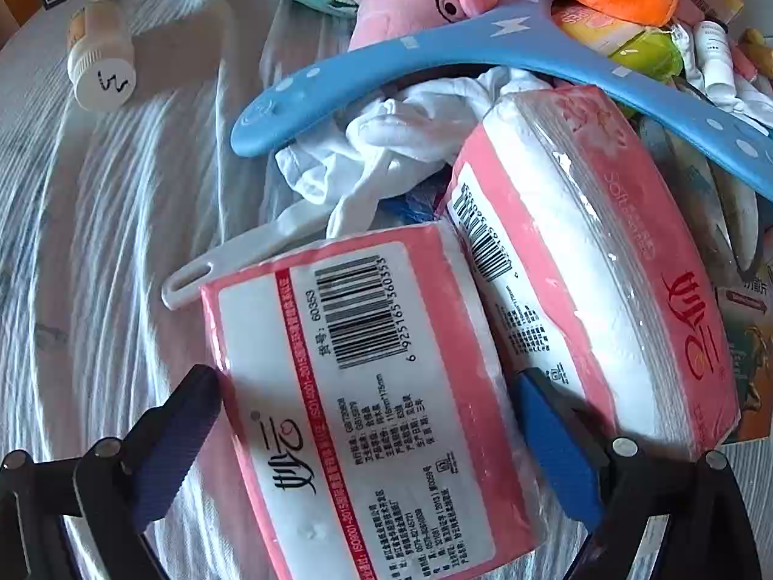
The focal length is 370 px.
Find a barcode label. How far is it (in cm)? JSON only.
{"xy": [359, 310], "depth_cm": 10.4}
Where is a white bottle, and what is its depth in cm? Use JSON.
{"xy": [99, 42], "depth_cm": 15.8}
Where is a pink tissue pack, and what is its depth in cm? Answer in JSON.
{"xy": [390, 480], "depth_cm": 8.9}
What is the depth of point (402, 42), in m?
0.14
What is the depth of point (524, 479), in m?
0.09
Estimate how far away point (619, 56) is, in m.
0.13
